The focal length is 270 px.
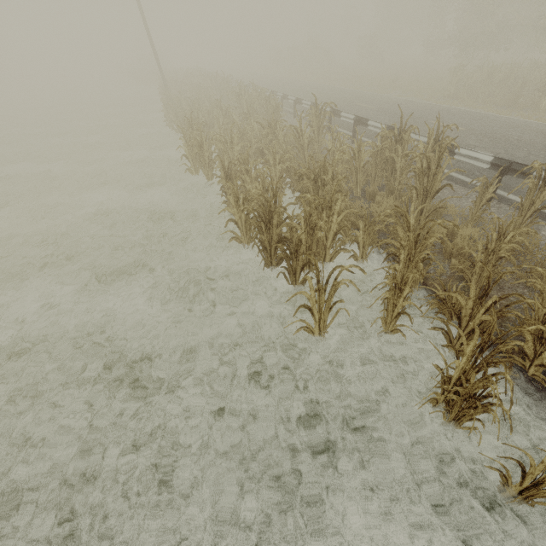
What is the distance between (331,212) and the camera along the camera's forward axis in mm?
5066

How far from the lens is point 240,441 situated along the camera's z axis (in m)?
3.62

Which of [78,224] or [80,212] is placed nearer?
[78,224]

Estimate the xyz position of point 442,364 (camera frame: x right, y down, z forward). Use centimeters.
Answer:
(259, 140, 418)

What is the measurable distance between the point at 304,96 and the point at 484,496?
22.5m

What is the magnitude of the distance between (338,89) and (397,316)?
936 inches

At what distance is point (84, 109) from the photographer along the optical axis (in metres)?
26.3

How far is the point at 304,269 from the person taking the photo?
5.56m

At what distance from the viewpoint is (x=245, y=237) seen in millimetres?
6430

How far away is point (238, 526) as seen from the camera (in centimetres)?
298

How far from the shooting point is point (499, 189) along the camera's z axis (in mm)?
7027

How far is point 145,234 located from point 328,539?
769cm

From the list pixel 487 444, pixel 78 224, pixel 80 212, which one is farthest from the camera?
pixel 80 212

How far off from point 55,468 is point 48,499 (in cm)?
33

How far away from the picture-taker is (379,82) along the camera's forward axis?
21.7 meters

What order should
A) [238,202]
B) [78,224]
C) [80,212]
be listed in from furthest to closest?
[80,212] → [78,224] → [238,202]

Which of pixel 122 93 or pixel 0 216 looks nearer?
pixel 0 216

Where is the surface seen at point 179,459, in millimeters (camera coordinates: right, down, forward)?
(-1205, 2405, 3521)

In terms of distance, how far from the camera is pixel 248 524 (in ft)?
9.82

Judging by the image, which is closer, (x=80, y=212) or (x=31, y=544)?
(x=31, y=544)
